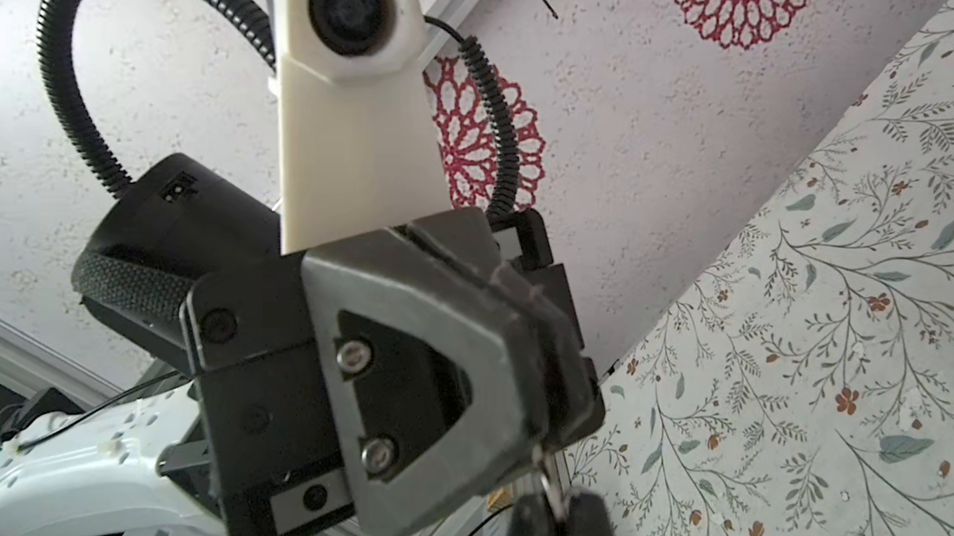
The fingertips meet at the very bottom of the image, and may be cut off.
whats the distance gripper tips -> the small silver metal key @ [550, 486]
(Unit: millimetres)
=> 8 mm.
